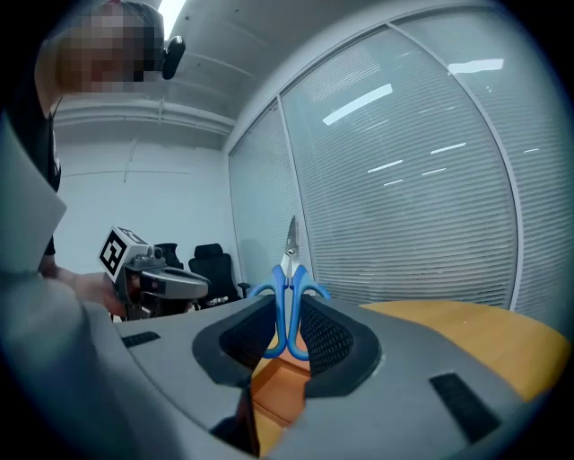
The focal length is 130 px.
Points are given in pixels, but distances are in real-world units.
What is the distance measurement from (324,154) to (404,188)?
46.9 cm

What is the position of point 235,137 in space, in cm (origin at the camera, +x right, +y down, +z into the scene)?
(-66.6, -117.9, 148.2)

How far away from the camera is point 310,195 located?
826mm

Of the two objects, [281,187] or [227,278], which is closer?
[281,187]

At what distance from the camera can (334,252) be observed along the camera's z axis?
0.75m

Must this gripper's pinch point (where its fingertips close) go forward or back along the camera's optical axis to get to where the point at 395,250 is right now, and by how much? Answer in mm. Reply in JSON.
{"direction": "forward", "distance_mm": 402}

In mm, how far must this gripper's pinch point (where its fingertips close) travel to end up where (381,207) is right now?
638

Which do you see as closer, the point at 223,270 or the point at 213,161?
the point at 223,270

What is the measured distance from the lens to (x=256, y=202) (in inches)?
48.72

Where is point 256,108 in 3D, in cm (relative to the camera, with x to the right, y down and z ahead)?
(-32.2, -127.5, 113.5)

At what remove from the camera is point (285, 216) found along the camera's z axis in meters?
0.98

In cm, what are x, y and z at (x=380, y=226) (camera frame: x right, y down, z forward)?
(43.0, -1.0, 55.4)

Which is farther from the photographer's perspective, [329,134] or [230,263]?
[230,263]

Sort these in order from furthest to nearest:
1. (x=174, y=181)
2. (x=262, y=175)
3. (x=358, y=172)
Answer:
1. (x=174, y=181)
2. (x=262, y=175)
3. (x=358, y=172)

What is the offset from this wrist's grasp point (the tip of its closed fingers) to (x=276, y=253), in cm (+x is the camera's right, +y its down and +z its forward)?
(-8.0, 14.8, 98.1)

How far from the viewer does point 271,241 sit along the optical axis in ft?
3.70

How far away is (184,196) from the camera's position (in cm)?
141.1

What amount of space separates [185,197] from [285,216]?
135.3 cm

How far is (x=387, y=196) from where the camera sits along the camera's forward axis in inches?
20.42

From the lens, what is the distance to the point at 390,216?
519 millimetres

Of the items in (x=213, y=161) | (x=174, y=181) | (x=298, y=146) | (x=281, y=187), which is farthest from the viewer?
(x=213, y=161)

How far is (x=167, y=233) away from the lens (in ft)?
4.08

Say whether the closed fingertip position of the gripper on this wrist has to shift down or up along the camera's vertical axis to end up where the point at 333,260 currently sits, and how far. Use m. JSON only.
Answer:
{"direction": "down", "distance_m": 0.132}

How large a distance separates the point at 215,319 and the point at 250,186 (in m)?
1.36

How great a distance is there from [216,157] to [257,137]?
947 millimetres

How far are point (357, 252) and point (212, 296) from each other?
1.57 meters

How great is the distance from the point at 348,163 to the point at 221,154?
192.0 centimetres
